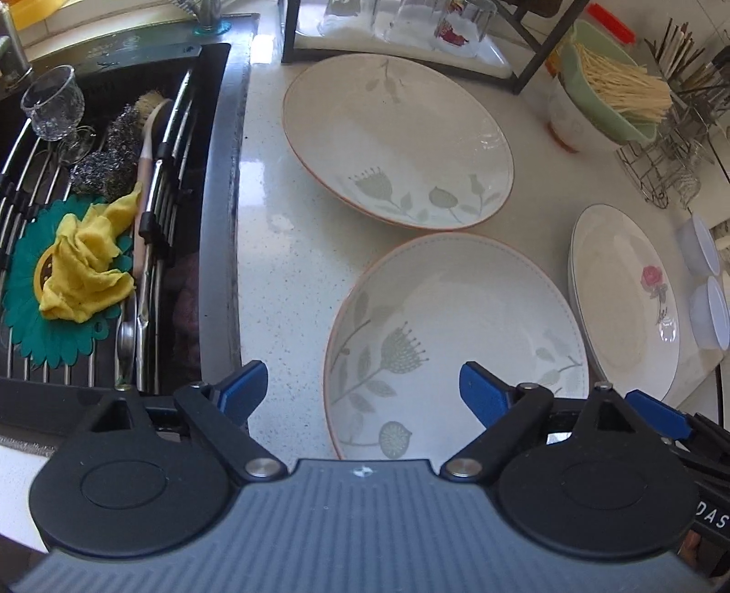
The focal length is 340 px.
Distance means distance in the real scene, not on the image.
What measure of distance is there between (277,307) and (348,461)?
0.15 metres

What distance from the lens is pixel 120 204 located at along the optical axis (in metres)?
0.25

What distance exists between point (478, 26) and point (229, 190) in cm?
35.1

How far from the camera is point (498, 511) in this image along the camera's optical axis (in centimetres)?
4.7

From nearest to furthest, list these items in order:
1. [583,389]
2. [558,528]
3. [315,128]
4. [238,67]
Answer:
[558,528] → [583,389] → [315,128] → [238,67]

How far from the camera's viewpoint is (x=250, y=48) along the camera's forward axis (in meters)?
0.27

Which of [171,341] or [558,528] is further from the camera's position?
[171,341]

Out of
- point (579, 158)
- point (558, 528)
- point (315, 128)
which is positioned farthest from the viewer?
point (579, 158)

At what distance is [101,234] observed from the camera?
0.757ft

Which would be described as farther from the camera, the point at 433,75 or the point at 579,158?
the point at 579,158

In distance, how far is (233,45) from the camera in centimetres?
26.9

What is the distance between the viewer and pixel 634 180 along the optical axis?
0.38 metres

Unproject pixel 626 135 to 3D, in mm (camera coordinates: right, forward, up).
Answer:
(281, 260, 163)

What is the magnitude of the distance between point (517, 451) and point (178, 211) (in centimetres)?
31.7

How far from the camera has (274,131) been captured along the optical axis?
241 mm

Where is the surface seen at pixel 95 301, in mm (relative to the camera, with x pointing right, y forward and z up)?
(-229, 226, -13)

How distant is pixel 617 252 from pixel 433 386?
260 mm

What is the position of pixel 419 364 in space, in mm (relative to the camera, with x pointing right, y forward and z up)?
(33, 206, -48)

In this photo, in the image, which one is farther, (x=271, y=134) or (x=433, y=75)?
(x=433, y=75)

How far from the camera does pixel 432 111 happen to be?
276mm

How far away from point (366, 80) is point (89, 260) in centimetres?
28.5

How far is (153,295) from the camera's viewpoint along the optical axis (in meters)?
0.22

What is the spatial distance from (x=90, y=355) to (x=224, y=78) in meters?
0.27
